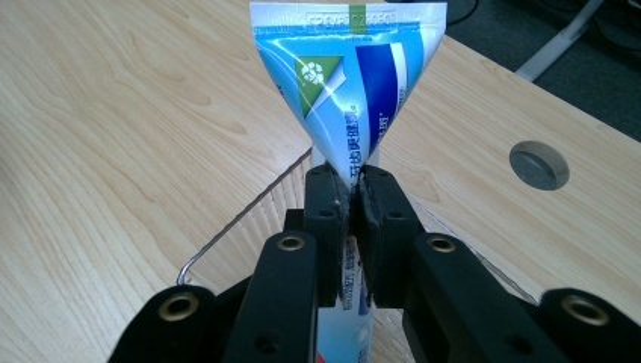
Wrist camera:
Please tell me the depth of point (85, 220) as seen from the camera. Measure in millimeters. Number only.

250

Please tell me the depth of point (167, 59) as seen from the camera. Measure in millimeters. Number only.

332

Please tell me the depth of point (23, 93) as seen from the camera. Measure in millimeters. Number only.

310

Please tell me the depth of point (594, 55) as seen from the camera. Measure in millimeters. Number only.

1268

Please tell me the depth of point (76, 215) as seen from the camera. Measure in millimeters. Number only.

252

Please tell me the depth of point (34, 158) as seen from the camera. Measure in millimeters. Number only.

277

